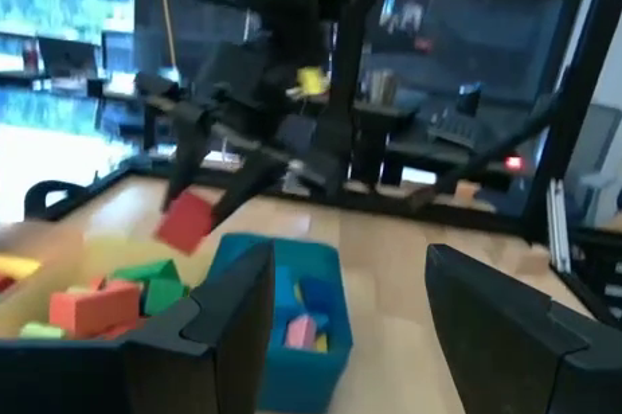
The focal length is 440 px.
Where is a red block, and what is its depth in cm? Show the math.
Pixel: (182, 231)
Endpoints: (173, 246), (201, 198)
Size in pixels = sqrt((201 - 173)^2 + (246 - 198)^2) = 56 px
Real size: about 4.1 cm
Depth = focal length * real size / size in pixels = 440 * 4.1 / 56 = 32.2 cm
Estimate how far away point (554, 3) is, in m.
2.707
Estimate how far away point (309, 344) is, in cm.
36.7
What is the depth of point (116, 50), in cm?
290.7
